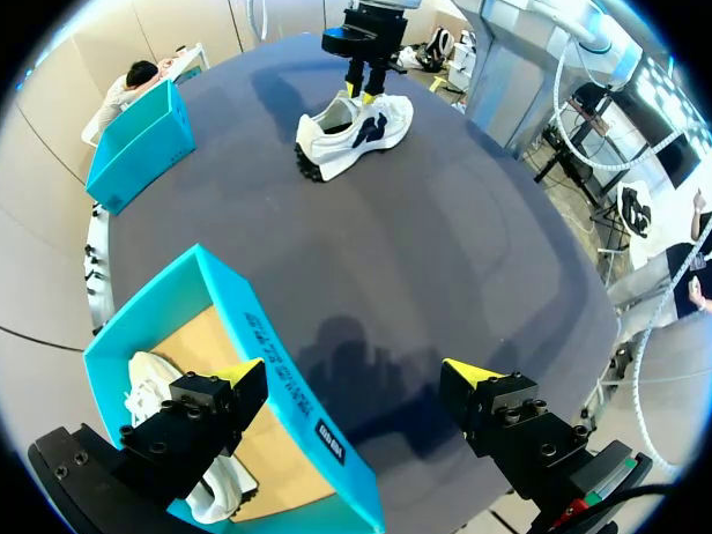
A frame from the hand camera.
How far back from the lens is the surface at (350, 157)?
~42.0 cm
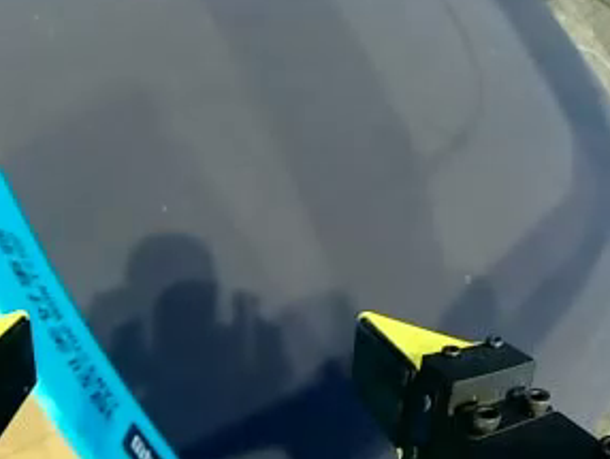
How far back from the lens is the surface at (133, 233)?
~33.1 cm
